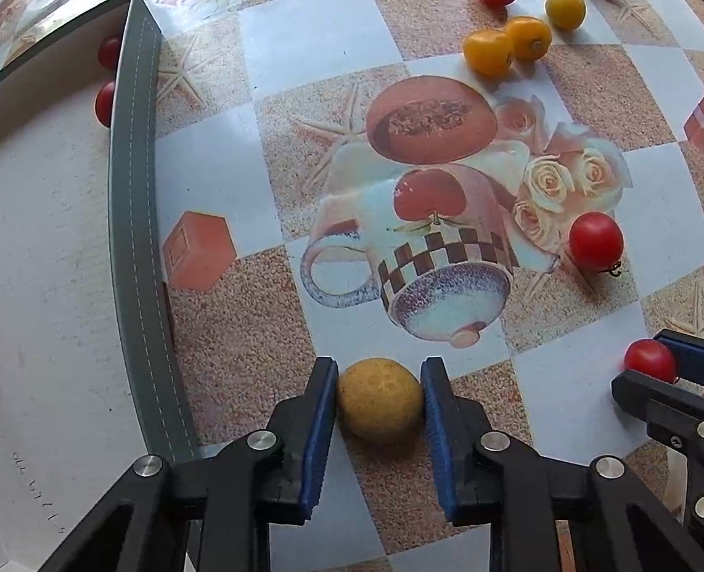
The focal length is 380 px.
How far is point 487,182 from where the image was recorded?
13.4 cm

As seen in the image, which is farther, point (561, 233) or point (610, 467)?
point (561, 233)

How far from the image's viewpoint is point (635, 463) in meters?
0.12

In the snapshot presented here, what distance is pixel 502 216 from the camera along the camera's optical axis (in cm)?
13.2

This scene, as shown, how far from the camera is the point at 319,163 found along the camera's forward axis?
138mm

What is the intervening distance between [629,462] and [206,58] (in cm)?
26.4

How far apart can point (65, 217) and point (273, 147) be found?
0.345 feet

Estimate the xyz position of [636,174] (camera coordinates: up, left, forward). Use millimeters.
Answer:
(50, -128, 131)

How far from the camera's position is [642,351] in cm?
11.0

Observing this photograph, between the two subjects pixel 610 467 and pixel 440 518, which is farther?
pixel 440 518

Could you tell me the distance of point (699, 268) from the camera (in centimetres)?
12.6

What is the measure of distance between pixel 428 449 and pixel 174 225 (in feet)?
0.42

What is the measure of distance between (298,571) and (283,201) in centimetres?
14.8

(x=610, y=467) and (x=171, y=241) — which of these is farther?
(x=171, y=241)

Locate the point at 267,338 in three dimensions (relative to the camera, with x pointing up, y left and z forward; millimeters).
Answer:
(-19, 30, 133)

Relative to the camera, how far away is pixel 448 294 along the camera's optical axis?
0.430 feet

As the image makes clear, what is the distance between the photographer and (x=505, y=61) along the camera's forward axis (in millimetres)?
126
